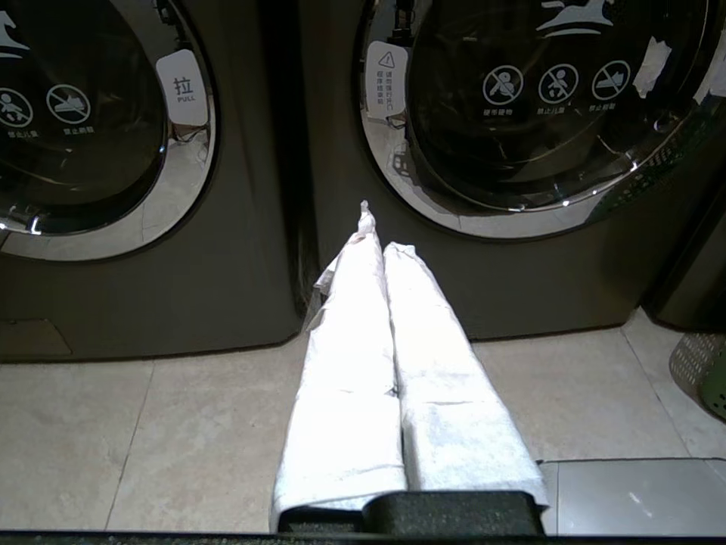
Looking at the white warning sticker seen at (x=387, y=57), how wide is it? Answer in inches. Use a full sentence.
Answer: To fit around the white warning sticker seen at (x=387, y=57), the fingers should spread 2.0 inches.
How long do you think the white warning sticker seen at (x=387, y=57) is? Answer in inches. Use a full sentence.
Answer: Along its longest axis, the white warning sticker seen at (x=387, y=57) measures 3.8 inches.
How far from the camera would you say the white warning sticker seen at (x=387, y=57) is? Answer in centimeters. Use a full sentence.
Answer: In this image, the depth of the white warning sticker seen at (x=387, y=57) is roughly 63.1 centimeters.
